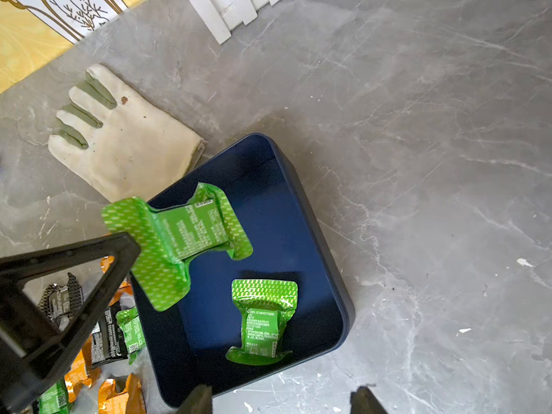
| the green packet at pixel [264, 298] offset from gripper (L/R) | left: 11 millimeters |
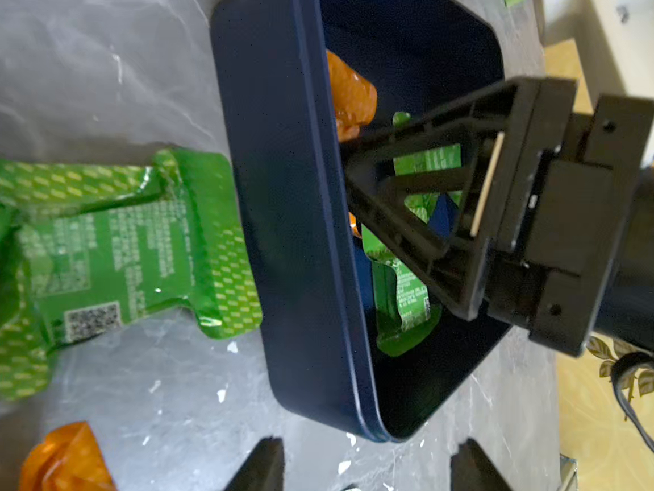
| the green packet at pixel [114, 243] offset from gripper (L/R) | left: 75 millimeters |
